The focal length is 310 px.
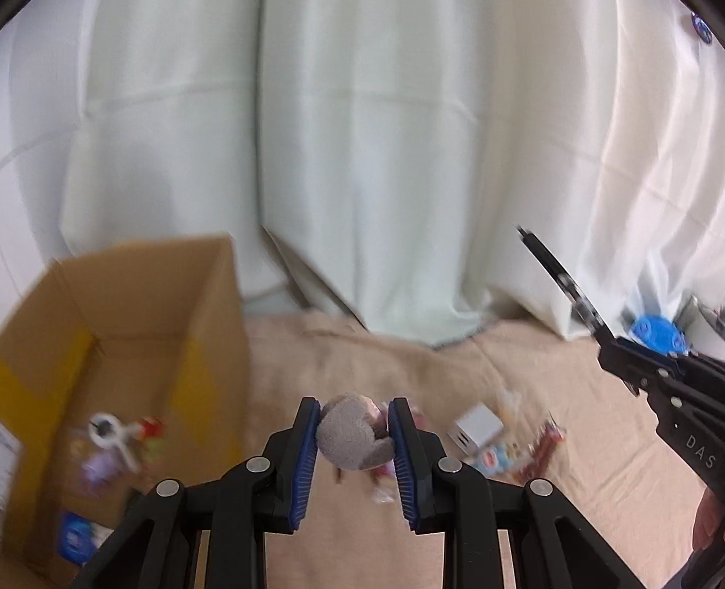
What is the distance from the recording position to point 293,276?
0.372m

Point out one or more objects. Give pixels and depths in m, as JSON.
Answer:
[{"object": "white charger", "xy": [479, 426], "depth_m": 0.278}, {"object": "small grey plush toy", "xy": [351, 439], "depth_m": 0.099}, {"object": "open cardboard box", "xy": [209, 325], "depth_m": 0.189}, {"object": "pale curtain", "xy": [374, 150], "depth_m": 0.282}]

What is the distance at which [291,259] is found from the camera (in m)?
0.342

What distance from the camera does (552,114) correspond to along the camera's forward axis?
222mm

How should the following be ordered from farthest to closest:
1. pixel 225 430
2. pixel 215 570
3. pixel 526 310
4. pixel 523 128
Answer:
pixel 526 310, pixel 523 128, pixel 225 430, pixel 215 570

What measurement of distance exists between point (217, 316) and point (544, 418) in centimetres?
37.3

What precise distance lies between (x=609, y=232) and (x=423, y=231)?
29.4 centimetres

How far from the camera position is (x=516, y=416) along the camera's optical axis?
1.025ft

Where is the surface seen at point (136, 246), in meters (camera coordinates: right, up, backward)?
(-0.228, 0.055, -0.249)

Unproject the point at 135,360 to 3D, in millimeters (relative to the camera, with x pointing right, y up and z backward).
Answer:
(-299, -79, -318)

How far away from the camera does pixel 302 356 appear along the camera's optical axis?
0.367 metres

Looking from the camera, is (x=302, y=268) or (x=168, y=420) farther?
(x=302, y=268)

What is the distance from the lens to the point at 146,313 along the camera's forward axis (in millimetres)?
293

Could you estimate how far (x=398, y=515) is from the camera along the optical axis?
0.221 metres

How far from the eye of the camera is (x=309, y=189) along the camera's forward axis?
0.929ft

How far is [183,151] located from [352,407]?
0.852 feet

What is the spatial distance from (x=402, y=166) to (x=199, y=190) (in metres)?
0.206

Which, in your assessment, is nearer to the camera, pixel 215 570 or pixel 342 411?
pixel 215 570
